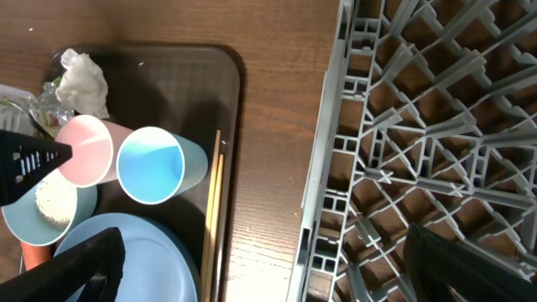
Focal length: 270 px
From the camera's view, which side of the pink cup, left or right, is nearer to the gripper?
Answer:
Right.
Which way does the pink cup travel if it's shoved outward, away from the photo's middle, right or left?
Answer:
Left.
